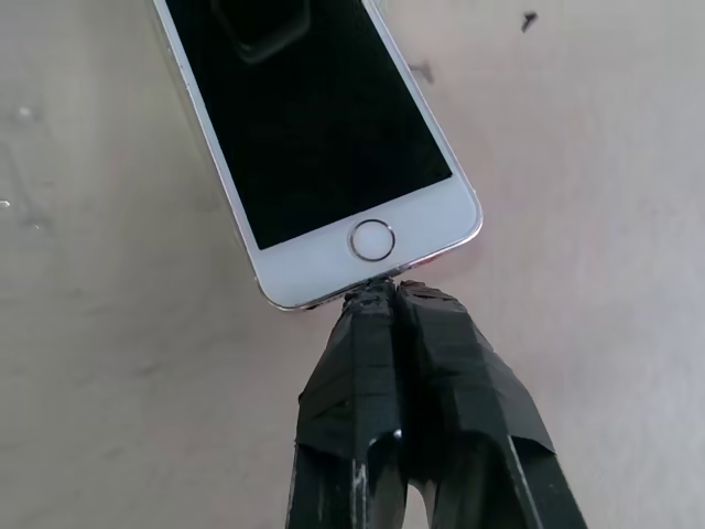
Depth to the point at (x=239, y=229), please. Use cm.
10.8 centimeters.

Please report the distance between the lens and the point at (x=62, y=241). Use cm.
11.8 centimeters.

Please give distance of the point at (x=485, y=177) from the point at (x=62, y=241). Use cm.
11.9 centimeters.

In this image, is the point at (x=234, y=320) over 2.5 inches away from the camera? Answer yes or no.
Yes.

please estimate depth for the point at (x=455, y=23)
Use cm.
13.4 centimeters.

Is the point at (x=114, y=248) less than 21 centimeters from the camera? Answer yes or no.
Yes.

